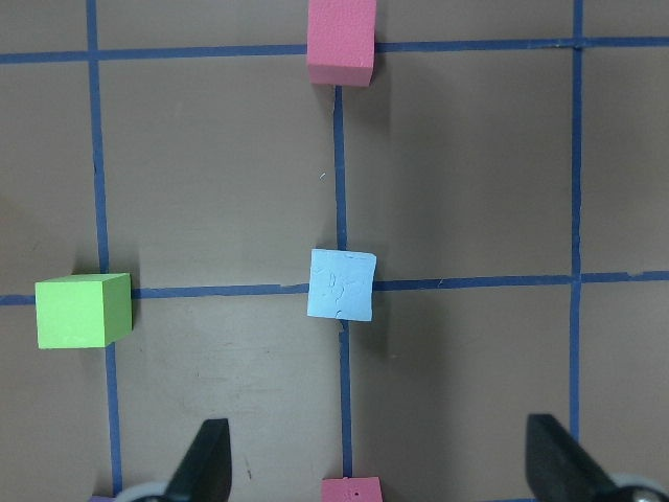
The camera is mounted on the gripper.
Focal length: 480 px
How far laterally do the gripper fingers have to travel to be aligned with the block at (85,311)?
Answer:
Left 24.7cm
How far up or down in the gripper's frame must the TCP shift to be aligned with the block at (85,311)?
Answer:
Down 2.8cm
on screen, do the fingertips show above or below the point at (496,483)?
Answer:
Above
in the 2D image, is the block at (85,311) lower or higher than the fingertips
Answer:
Higher
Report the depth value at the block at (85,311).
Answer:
44.9cm
